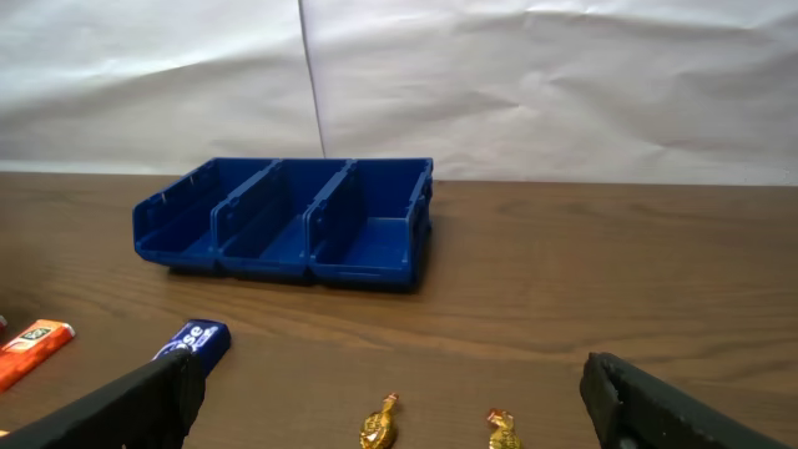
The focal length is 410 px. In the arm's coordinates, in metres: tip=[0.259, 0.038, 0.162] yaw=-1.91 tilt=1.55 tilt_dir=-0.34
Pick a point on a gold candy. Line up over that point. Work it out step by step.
Gold candy: pixel (378, 430)
Where the gripper would land: below the image
Gap right in the image ≈ -0.027 m
Gap up in the image ≈ 0.088 m
Image right, in the arm's axes = (cos(yaw), sin(yaw)) = (cos(-1.91), sin(-1.91)) = (-0.333, -0.943)
Image up, in the arm's axes = (-sin(yaw), cos(yaw)) = (0.943, -0.333)
Move = gap right * image right + gap up * image up = -0.027 * (-0.333, -0.943) + 0.088 * (0.943, -0.333) = (0.092, -0.004) m
New position = tip + move = (0.259, 0.038) + (0.092, -0.004) = (0.351, 0.034) m
Distance to move = sqrt(0.092^2 + (-0.004)^2) = 0.092 m
Lined up before moving (within 0.02 m)? 0.092 >= 0.02, so no
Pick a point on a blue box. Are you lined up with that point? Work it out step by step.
Blue box: pixel (269, 218)
Where the gripper would land: below the image
Gap right in the image ≈ -0.167 m
Gap up in the image ≈ 0.343 m
Image right, in the arm's axes = (cos(yaw), sin(yaw)) = (cos(-1.91), sin(-1.91)) = (-0.333, -0.943)
Image up, in the arm's axes = (-sin(yaw), cos(yaw)) = (0.943, -0.333)
Move = gap right * image right + gap up * image up = -0.167 * (-0.333, -0.943) + 0.343 * (0.943, -0.333) = (0.379, 0.043) m
New position = tip + move = (0.259, 0.038) + (0.379, 0.043) = (0.638, 0.081) m
Distance to move = sqrt(0.379^2 + 0.043^2) = 0.381 m
Lined up (within 0.02 m)? 0.381 >= 0.02, so no
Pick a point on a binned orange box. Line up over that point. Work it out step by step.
Binned orange box: pixel (48, 334)
Where the gripper would land: below the image
Gap right in the image ≈ -0.323 m
Gap up in the image ≈ 0.184 m
Image right, in the arm's axes = (cos(yaw), sin(yaw)) = (cos(-1.91), sin(-1.91)) = (-0.333, -0.943)
Image up, in the arm's axes = (-sin(yaw), cos(yaw)) = (0.943, -0.333)
Move = gap right * image right + gap up * image up = -0.323 * (-0.333, -0.943) + 0.184 * (0.943, -0.333) = (0.281, 0.243) m
New position = tip + move = (0.259, 0.038) + (0.281, 0.243) = (0.540, 0.281) m
Distance to move = sqrt(0.281^2 + 0.243^2) = 0.371 m
Lined up before moving (within 0.02 m)? 0.371 >= 0.02, so no
